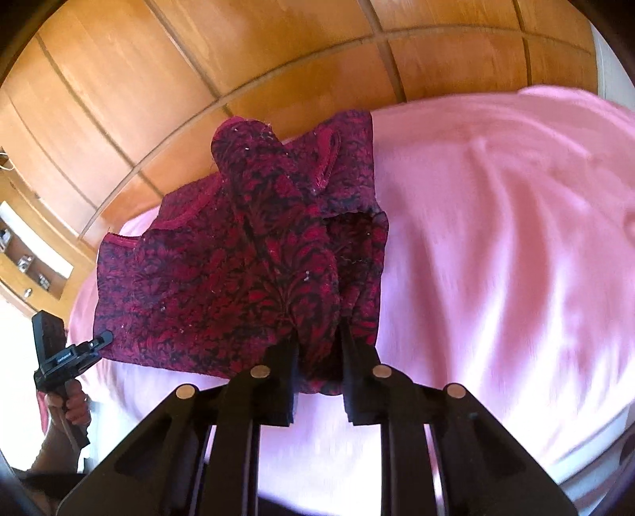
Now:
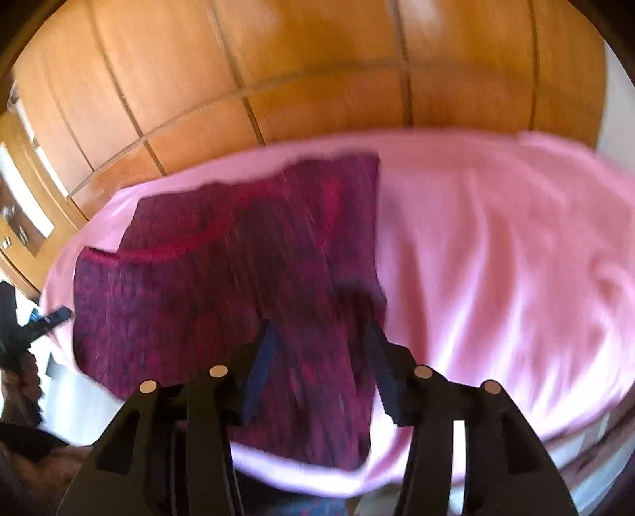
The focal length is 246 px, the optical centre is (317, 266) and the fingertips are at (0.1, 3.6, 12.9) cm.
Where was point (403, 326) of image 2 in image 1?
[420, 343]
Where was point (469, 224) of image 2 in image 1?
[485, 194]
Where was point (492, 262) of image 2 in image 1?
[519, 239]
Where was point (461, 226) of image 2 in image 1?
[477, 199]
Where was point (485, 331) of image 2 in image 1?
[521, 332]
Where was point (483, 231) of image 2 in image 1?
[503, 201]
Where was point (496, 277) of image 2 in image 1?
[526, 260]
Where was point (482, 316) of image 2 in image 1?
[515, 314]
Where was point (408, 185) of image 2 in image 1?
[410, 161]
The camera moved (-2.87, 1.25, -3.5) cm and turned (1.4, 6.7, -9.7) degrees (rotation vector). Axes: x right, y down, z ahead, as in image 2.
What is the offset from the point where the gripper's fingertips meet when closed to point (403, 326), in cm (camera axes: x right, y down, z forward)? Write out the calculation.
Match in image 1: (420, 343)
Lens distortion: too large to triangulate
Depth by eye ≈ 18.5 cm
Right of the camera ≈ 6.9 cm
Down from the camera ≈ 4.9 cm
From the fingertips = (right, down, depth) - fingertips = (6.9, 4.9, 18.5) - (0.1, 3.6, 12.9) = (6.8, 1.3, 5.6) cm
Would closing now pinch that exact spot? no
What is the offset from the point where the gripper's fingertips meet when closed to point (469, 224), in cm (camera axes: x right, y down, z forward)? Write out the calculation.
Match in image 1: (485, 194)
Lens distortion: too large to triangulate
Depth by eye ≈ 23.7 cm
Right of the camera ≈ 17.3 cm
Down from the camera ≈ -4.8 cm
From the fingertips = (right, down, depth) - fingertips = (17.3, -4.8, 23.7) - (0.1, 3.6, 12.9) = (17.2, -8.4, 10.8) cm
Would closing now pinch that exact spot? no
